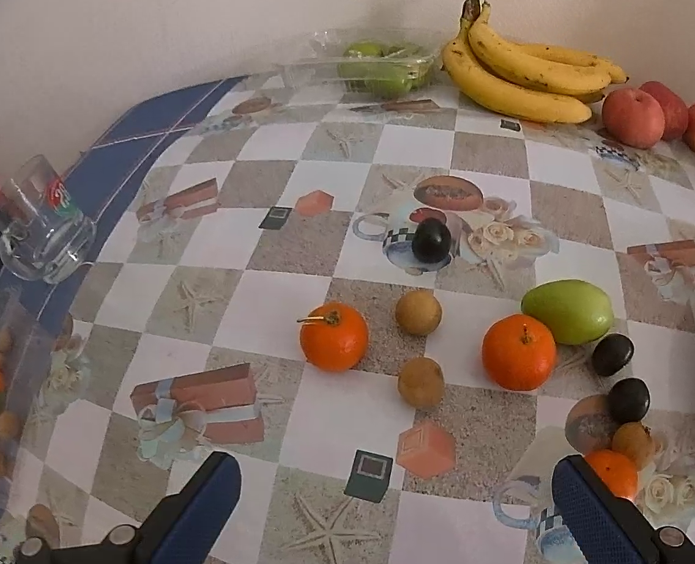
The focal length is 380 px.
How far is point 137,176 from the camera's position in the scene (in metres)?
0.392

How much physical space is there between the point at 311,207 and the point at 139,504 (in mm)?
243

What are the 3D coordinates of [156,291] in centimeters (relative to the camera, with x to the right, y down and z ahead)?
(-15.1, 0.2, 27.0)

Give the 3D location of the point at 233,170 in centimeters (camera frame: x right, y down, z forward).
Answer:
(-11.0, -10.9, 34.0)

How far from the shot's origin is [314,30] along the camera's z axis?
45.2cm

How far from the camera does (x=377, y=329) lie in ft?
0.722

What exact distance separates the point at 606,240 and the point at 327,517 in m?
0.269

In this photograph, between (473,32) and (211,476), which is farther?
(473,32)

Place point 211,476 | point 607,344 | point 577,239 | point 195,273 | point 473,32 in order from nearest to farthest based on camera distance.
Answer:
point 211,476 → point 607,344 → point 577,239 → point 195,273 → point 473,32

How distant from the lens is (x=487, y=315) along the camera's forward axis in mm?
215

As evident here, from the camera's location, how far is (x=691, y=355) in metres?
0.171

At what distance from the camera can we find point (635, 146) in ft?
0.995

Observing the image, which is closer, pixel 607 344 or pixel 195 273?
pixel 607 344

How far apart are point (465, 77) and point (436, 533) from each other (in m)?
0.402

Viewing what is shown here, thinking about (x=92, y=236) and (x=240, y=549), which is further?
(x=92, y=236)

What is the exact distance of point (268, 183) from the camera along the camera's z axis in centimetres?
31.9

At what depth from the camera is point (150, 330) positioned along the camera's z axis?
24.8 centimetres

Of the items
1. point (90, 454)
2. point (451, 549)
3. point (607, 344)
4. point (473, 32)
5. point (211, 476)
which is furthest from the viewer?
point (473, 32)

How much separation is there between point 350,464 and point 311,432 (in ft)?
0.092

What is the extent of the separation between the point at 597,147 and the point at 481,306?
0.245 metres

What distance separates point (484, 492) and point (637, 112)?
388 mm

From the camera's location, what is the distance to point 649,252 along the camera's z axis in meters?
0.224

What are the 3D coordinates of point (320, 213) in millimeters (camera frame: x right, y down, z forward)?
(-21, -53, 287)
